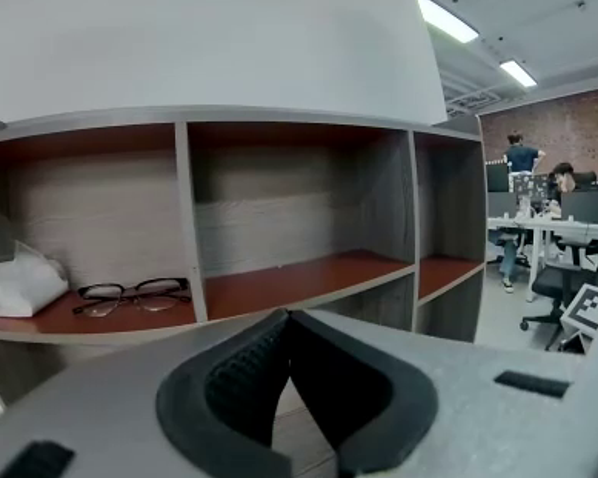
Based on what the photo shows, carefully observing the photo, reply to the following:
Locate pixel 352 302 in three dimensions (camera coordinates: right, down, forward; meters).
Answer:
(0.109, 0.130, 0.472)

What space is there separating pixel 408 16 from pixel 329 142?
20.50 inches

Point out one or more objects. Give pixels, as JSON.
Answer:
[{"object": "white tissue", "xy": [20, 278]}]

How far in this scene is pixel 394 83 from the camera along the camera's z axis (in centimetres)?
43.8

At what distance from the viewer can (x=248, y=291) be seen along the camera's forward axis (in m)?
0.297

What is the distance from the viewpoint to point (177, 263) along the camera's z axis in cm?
32.1

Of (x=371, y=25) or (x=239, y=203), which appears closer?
(x=239, y=203)

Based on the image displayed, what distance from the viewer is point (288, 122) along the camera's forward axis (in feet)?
0.750

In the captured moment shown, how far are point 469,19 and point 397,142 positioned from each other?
293.2cm

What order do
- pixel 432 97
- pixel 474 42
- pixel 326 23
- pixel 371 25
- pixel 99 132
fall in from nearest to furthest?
1. pixel 99 132
2. pixel 326 23
3. pixel 371 25
4. pixel 432 97
5. pixel 474 42

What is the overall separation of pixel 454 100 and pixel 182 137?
17.538 feet

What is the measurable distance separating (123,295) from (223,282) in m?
0.137

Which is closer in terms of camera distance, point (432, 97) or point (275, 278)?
point (275, 278)

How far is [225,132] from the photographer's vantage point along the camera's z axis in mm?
245

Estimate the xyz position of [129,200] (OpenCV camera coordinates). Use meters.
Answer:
(-0.239, -0.047, 0.278)

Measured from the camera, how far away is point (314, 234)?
0.409 metres

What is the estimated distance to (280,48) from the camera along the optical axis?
1.061 ft

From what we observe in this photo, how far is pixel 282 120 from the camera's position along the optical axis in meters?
0.224
